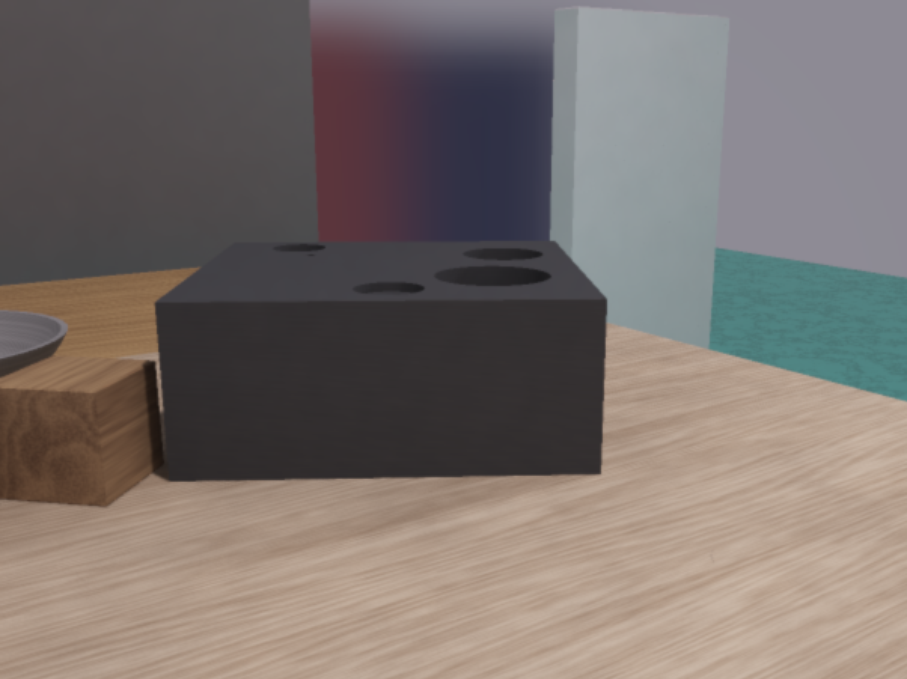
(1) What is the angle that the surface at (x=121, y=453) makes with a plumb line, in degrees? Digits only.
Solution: 0
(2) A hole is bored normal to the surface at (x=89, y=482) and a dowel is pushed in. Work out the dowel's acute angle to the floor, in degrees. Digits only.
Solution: 0
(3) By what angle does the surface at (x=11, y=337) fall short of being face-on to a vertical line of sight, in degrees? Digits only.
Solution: 50
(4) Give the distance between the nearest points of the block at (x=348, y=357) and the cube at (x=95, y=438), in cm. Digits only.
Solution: 0.6
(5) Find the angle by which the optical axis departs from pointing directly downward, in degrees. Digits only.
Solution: 77
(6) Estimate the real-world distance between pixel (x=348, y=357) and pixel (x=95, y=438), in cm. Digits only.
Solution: 8.9
